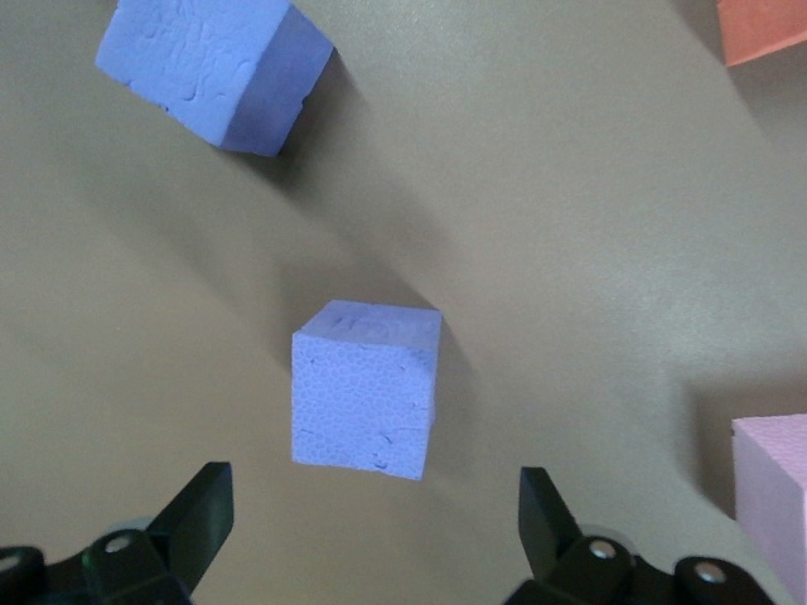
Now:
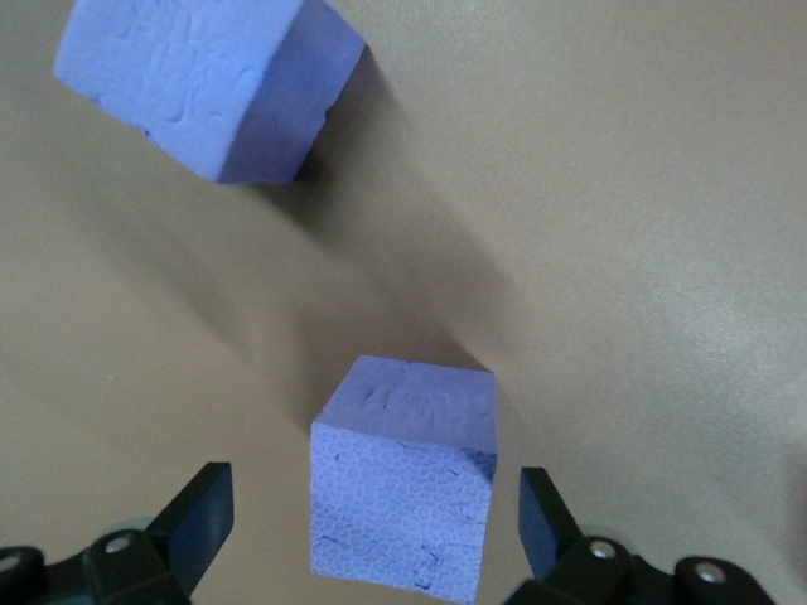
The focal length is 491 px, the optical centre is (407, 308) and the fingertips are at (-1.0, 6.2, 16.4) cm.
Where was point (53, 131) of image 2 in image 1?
[75, 116]
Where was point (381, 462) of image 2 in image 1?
[346, 363]
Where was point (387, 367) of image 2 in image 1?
[354, 306]
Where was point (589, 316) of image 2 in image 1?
[513, 262]
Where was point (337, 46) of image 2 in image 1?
[311, 47]
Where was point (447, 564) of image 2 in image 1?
[399, 445]
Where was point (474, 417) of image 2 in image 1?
[420, 333]
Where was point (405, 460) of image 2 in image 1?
[364, 359]
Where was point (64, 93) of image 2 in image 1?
[88, 85]
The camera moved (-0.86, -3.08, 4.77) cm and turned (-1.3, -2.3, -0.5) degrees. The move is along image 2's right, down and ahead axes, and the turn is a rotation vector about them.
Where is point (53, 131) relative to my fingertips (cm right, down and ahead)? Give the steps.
Match in image 1: (75, 116)
Lens distortion: small
With the camera's turn undone = (75, 116) rotated by (1.3, 2.3, 0.5) degrees = (102, 105)
Disparity in x = 102 − 53 = 49 px
Pixels from centre = 102 − 407 = -305 px
Depth = (focal length × move right − pixels from centre × move ahead) / disparity = (491 × (-0.86) − (-305) × 4.77) / 49 = (-422.26 − (-1454.85)) / 49 = 1032.59 / 49 = 21.1 cm
Right of the camera ≈ -15.4 cm
Down from the camera ≈ -7.7 cm
Offset = (right, down, depth) − fingertips = (-15.4, -7.7, 21.1) − (-1.0, 6.2, 16.4) = (-14.4, -13.9, 4.7) cm
Between the fingers? no
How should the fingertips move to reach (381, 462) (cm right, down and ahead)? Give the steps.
Match in image 1: (346, 363)
Lens distortion: small
With the camera's turn undone = (346, 363) rotated by (1.3, 2.3, 0.5) degrees = (366, 351)
Disparity in y = 351 − 462 = -111 px
Pixels from centre = 351 − 308 = 43 px
Depth = (focal length × move down − pixels from centre × move ahead) / disparity = (491 × (-3.08) − 43 × 4.77) / (-111) = (-1512.28 − 205.11) / (-111) = -1717.39 / (-111) = 15.5 cm
Right of the camera = (x − centre x) × depth / focal length = (381 − 407) × 15.5 / 491 = -0.8 cm
Down from the camera = (y − centre y) × depth / focal length = (462 − 308) × 15.5 / 491 = 4.9 cm
Offset = (right, down, depth) − fingertips = (-0.8, 4.9, 15.5) − (-1.0, 6.2, 16.4) = (0.2, -1.3, -0.9) cm
Between the fingers? maybe
